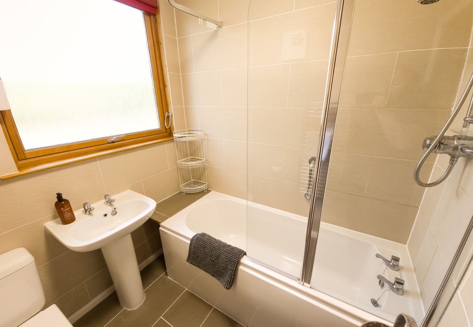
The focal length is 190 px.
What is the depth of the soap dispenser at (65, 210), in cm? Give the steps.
Edge pixels: (57, 192), (69, 224)
Actual span ≈ 19.1 cm
Span in the image = sqrt((69 - 57)^2 + (224 - 192)^2) = 34 px
Depth = focal length * actual span / span in the image = 190 * 19.1 / 34 = 106.7 cm
